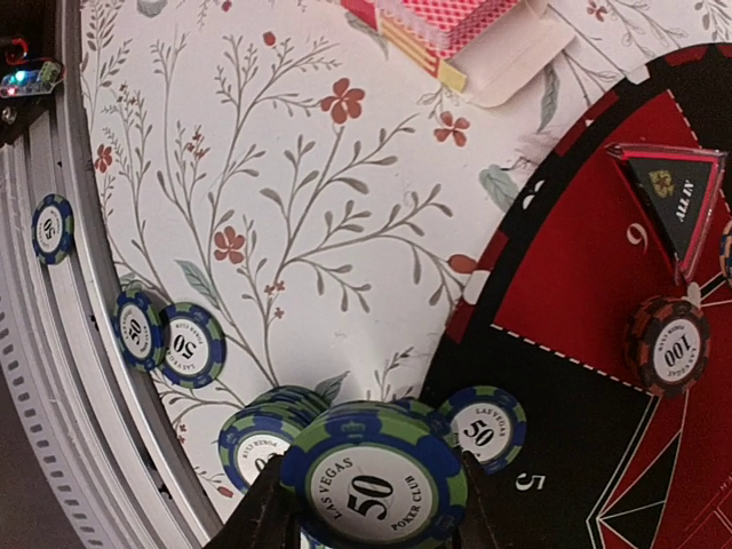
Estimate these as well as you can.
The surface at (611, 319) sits 0.14 meters from the camera.
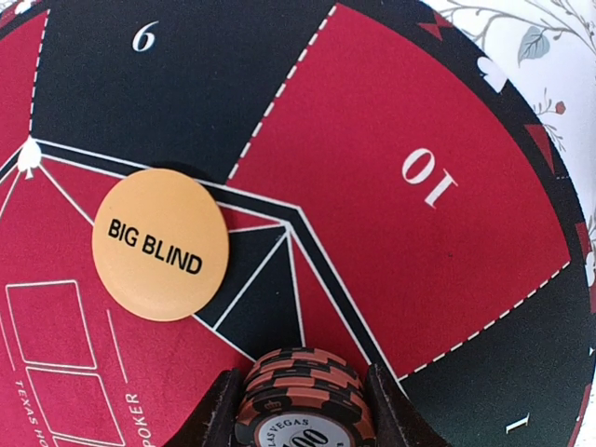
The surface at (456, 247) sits 0.10 meters from the camera.
